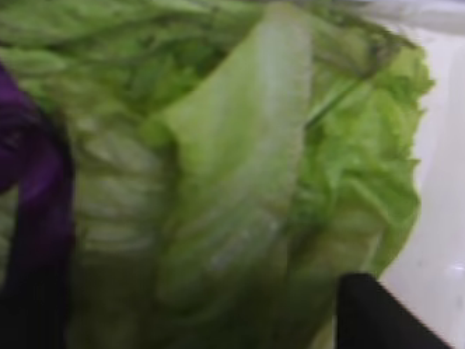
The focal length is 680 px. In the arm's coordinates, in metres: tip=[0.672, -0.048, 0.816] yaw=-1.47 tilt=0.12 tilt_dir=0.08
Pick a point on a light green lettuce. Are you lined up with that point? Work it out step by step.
Light green lettuce: pixel (226, 174)
Going straight down, the gripper lands at: (200, 322)
Gap right in the picture ≈ 0.004 m
Gap up in the picture ≈ 0.029 m
Picture right, in the arm's axes = (cos(yaw), sin(yaw)) = (cos(-1.47), sin(-1.47)) = (0.101, -0.995)
Picture up, in the arm's axes = (-sin(yaw), cos(yaw)) = (0.995, 0.101)
Move = gap right × picture right + gap up × picture up = 0.004 × (0.101, -0.995) + 0.029 × (0.995, 0.101) = (0.029, -0.001) m
New position = tip + move = (0.672, -0.048) + (0.029, -0.001) = (0.701, -0.049) m
Length of the move = √(0.029² + (-0.001)²) = 0.029 m
Lined up (within 0.02 m)? 0.029 ≥ 0.02, so no
